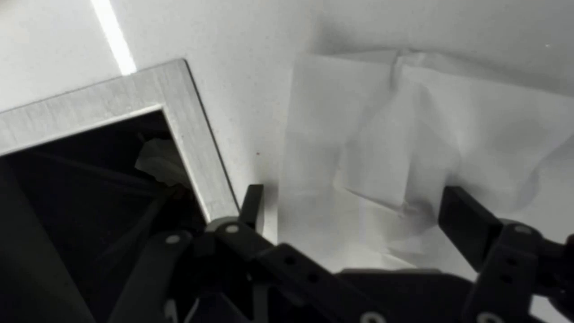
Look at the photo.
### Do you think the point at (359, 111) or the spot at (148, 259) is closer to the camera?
the spot at (148, 259)

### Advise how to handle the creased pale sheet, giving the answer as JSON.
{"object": "creased pale sheet", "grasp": "pinch a raised fold between the fingers", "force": "light", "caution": "lift slowly to avoid tearing it"}

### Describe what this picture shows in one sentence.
A black gripper is over a creased, pale sheet that looks like paper, lying on a light surface beside a dark opening with a metal frame.

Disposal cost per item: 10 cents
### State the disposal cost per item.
10 cents

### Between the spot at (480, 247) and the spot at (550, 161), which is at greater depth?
the spot at (550, 161)

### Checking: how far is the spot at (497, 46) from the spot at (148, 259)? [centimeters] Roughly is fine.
16cm

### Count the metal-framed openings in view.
One

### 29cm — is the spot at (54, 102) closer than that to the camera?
yep

